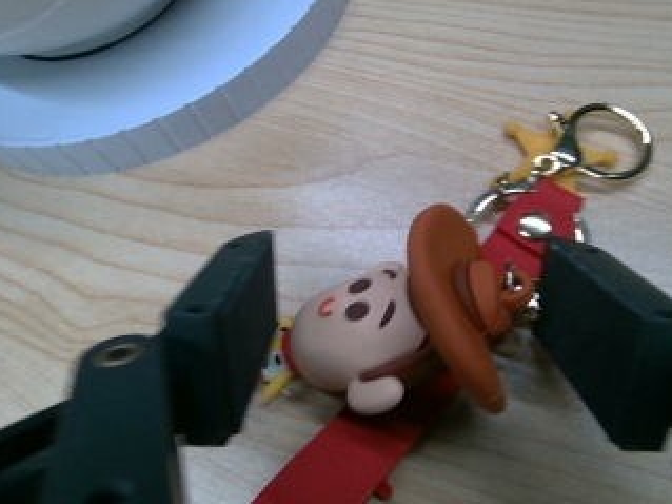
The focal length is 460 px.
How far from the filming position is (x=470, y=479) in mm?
95

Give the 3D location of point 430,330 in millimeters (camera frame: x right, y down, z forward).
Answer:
(16, 13, 75)

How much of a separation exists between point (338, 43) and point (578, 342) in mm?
123

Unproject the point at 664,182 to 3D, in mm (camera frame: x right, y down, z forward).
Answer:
(85, -18, 112)

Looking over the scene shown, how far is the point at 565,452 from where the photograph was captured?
0.093 metres

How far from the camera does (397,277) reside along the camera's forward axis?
0.093 metres

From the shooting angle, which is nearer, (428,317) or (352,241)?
(428,317)

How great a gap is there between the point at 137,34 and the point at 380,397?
13.9 centimetres

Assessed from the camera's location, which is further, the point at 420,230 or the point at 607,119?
the point at 607,119

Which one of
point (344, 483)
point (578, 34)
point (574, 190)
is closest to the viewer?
point (344, 483)

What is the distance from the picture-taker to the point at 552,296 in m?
0.083

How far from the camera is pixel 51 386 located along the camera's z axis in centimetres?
12.3

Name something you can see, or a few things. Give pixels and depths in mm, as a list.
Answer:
- cowboy keychain [399, 327]: 84 mm

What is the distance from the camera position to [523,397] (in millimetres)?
99

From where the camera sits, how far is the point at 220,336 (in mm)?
65

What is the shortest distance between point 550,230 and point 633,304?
0.051 metres

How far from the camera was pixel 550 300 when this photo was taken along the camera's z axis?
83mm

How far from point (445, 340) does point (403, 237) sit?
50 mm
